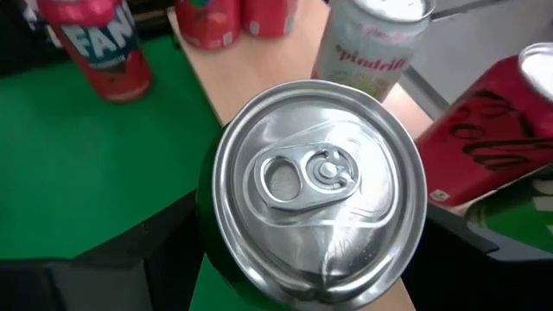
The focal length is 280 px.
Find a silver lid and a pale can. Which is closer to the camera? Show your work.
Silver lid: at (320, 185), depth: about 7.2 cm
Pale can: at (375, 28), depth: about 16.5 cm
Compare the depths: 7.2 < 16.5
Answer: silver lid
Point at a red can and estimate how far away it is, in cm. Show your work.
Location: (208, 17)
Endpoints: (179, 24), (239, 24)
Size in pixels = 239 - 179 = 60 px
Real size: about 5.9 cm
Depth = focal length * real size / size in pixels = 280 * 5.9 / 60 = 27.5 cm
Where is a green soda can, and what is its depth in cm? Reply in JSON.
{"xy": [513, 212], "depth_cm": 18.3}
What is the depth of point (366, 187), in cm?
7.5
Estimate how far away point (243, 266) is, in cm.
6.5
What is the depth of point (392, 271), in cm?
6.9
